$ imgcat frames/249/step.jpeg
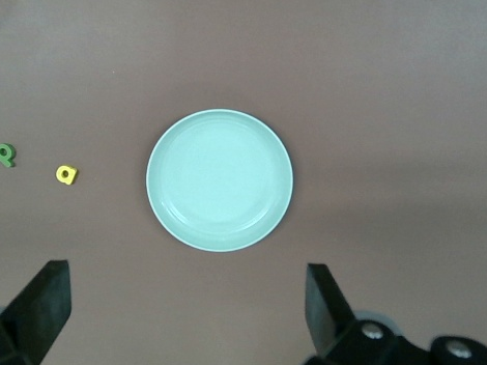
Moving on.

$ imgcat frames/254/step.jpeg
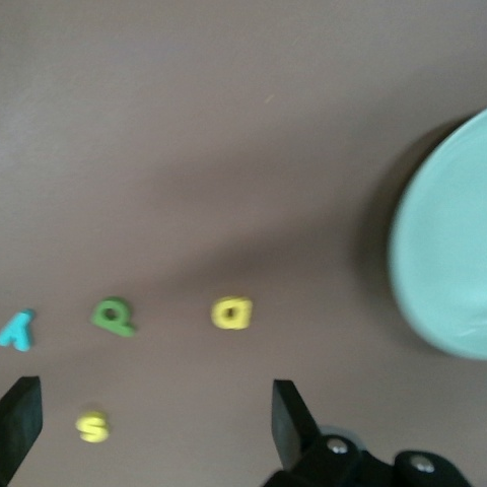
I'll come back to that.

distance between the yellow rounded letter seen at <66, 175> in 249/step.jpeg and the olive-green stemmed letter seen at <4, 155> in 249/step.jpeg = 9.5 centimetres
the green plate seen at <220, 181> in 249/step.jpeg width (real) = 20.0 centimetres
